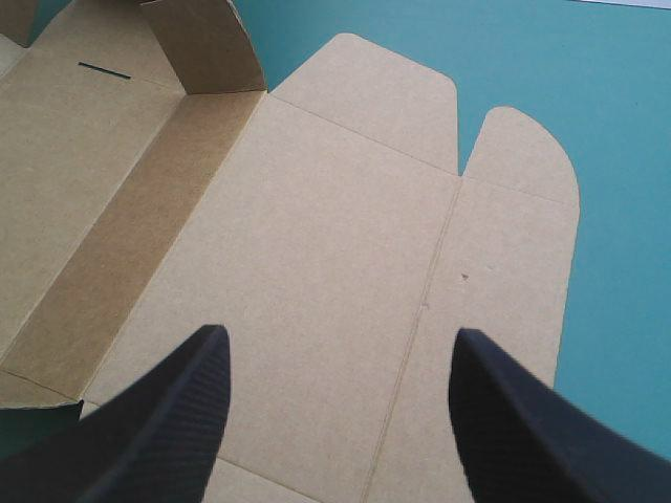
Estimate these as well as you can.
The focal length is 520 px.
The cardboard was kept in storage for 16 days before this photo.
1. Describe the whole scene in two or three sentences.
A brown cardboard box lies opened out on a teal surface, with its creased panels and rounded flaps spread across most of the view. Part of it on the left is still folded, with a flap standing up near the top. Two dark, blurry gripper fingers reach in from the bottom edge.
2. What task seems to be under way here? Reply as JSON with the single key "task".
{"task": "folding or unfolding a cardboard box"}
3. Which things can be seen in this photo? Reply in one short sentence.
An unfolded cardboard box, a teal surface and two black gripper fingers are in view.
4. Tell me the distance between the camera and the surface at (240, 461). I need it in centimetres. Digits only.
33.0
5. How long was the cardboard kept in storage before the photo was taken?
16 days
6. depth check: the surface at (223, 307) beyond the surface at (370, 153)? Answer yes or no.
No
